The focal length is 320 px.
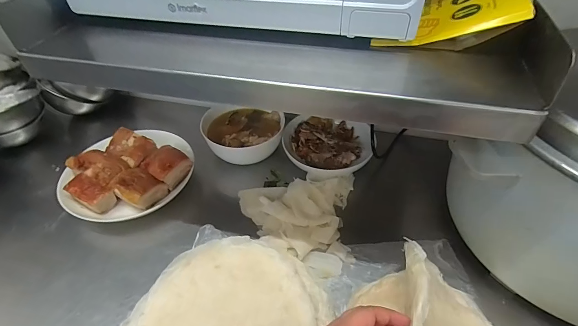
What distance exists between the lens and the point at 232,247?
0.536 metres

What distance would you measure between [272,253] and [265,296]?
0.226 ft

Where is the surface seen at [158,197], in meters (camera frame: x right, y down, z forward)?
(-0.252, 0.066, 0.617)

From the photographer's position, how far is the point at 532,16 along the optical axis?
11.60 inches

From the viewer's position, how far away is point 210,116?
75.7 cm

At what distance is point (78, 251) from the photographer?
0.582 metres

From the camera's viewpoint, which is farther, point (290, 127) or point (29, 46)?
point (290, 127)

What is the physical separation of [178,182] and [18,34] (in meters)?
0.346

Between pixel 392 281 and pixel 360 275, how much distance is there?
54 millimetres

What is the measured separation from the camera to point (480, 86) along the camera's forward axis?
0.352 metres

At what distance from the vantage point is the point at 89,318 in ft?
1.623

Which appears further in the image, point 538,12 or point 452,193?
point 452,193

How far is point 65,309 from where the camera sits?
1.659 feet

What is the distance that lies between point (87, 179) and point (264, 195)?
1.109ft

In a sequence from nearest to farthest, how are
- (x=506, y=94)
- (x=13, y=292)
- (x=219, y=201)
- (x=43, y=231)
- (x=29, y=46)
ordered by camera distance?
(x=506, y=94)
(x=29, y=46)
(x=13, y=292)
(x=43, y=231)
(x=219, y=201)

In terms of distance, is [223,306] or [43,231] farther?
[43,231]

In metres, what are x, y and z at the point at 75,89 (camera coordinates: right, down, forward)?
(-0.525, -0.180, 0.788)

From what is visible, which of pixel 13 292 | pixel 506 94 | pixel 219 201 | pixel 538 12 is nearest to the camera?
pixel 538 12

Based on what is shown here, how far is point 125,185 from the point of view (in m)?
0.588

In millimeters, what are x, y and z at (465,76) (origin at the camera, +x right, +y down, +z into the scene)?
(200, -97, 360)

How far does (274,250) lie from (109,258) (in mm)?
307

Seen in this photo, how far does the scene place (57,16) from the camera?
1.333 ft

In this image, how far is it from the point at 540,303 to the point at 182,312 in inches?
20.19
